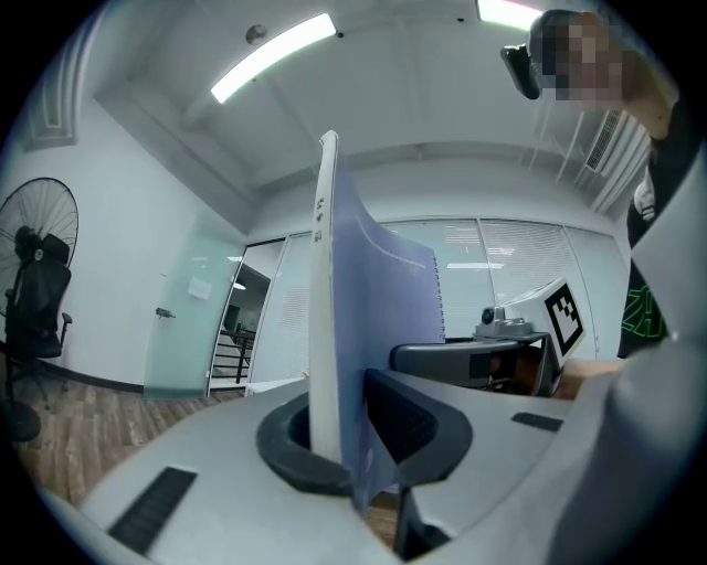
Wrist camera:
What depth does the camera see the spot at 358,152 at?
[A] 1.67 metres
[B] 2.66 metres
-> A
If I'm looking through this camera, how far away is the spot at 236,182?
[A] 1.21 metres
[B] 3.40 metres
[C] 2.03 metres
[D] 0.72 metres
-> C
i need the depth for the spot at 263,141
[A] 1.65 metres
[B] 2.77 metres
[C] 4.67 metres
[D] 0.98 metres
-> A
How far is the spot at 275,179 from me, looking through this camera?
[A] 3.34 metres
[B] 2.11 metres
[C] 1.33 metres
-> B
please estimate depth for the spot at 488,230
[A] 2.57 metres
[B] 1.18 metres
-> B
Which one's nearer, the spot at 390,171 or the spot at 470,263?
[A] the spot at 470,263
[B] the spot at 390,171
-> A
